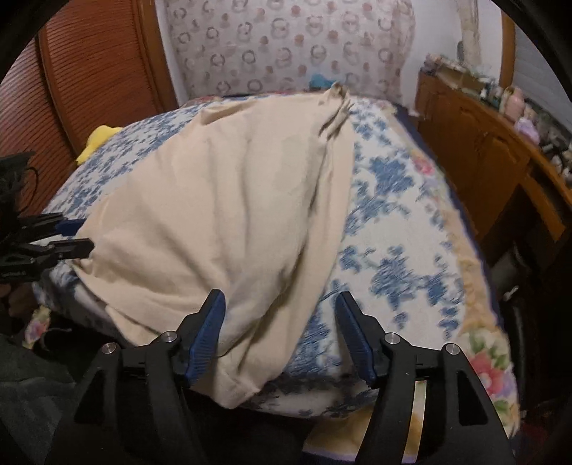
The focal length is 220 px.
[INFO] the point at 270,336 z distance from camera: 4.5 inches
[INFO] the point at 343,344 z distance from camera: 4.3 inches
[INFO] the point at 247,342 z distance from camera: 4.3 inches
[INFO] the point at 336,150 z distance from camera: 8.8 inches
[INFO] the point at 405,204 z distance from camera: 6.8 inches
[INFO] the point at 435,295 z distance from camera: 4.7 inches
